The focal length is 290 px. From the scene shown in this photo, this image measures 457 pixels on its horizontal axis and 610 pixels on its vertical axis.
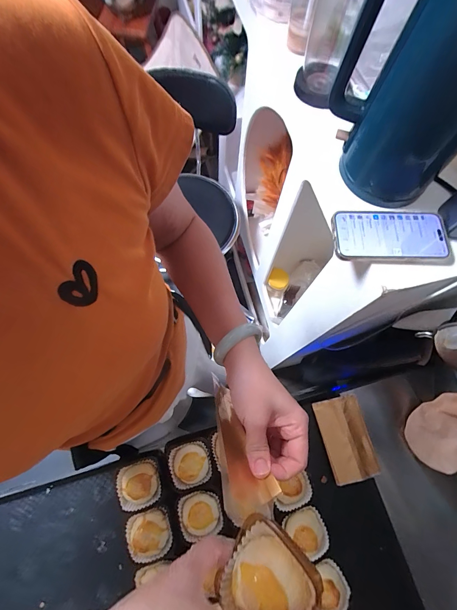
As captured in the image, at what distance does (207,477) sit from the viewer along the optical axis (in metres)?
0.491

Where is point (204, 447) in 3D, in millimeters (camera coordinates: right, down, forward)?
(-41, 248, 502)

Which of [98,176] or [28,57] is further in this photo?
[98,176]

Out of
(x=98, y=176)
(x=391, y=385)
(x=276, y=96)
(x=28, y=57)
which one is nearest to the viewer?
(x=28, y=57)

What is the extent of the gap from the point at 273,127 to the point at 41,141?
2.779ft

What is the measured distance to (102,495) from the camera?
0.497m

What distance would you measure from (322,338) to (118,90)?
0.614 m

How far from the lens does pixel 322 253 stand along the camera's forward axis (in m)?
1.016

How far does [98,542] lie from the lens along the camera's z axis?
47.6 cm

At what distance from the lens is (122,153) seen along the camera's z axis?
0.611 feet

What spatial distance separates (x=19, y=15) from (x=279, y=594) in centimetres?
36.4

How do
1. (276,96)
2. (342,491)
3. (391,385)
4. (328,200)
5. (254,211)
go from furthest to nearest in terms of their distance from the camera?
(254,211) → (328,200) → (276,96) → (391,385) → (342,491)

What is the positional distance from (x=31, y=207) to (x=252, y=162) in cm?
99.0

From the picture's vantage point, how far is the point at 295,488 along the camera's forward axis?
47.5cm

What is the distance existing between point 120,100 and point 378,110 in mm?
372

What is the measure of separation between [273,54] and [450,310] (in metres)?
0.676

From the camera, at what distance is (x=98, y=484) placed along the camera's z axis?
1.645 ft

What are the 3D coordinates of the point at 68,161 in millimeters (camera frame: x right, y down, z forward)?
(-90, -81, 163)

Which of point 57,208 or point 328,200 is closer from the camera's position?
point 57,208

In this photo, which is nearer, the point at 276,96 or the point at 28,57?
the point at 28,57

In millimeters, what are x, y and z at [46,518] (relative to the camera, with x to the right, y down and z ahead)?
(-307, 360, 486)

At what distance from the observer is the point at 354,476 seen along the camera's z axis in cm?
50.2

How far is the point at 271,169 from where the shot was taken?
1.015m
